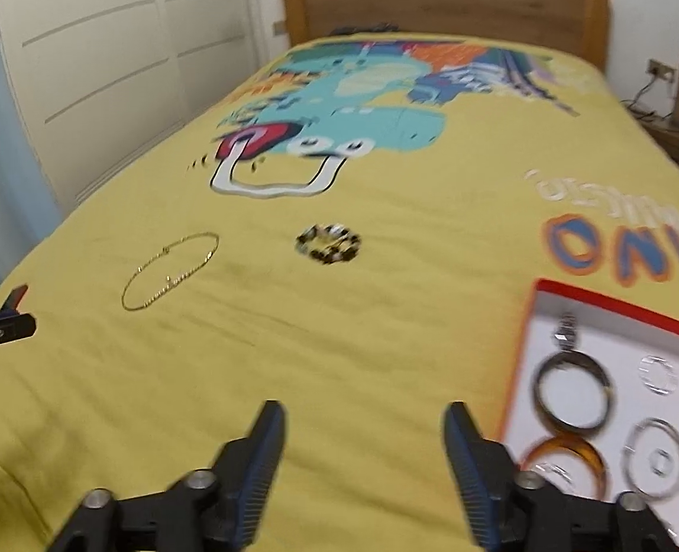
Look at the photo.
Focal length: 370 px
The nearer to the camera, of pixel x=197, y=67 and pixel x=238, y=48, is pixel x=197, y=67.
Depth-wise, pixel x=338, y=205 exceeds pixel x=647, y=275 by 15.8 cm.
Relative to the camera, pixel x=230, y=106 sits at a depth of 102.4 cm.
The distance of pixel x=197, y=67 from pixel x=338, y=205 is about 146.0 cm.
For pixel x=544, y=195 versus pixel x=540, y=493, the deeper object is pixel x=544, y=195.
